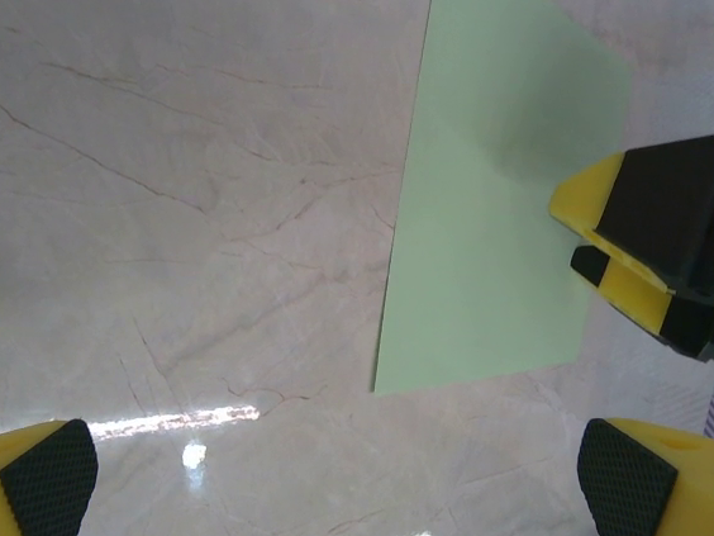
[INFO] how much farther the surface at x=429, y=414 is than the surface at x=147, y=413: 97 mm
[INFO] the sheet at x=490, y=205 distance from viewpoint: 250 mm
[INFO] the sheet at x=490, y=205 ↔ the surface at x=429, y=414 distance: 107 mm
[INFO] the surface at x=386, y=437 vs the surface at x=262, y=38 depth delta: 74 mm
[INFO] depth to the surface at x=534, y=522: 349 mm
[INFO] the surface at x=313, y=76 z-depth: 168 mm
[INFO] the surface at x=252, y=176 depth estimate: 159 mm
